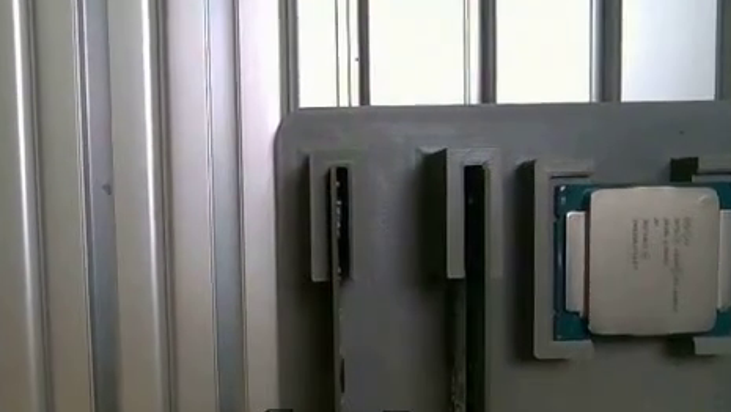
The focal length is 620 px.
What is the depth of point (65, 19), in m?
0.194
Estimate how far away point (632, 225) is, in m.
0.174
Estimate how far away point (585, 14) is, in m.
0.193
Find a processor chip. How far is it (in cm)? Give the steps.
Pixel: (654, 236)
Edges: (652, 187), (652, 334)
Size in the image = 334 - 187 = 147 px
Real size ≈ 4.2 cm
Distance = focal length · real size / size in the image = 620 · 4.2 / 147 = 17.7 cm
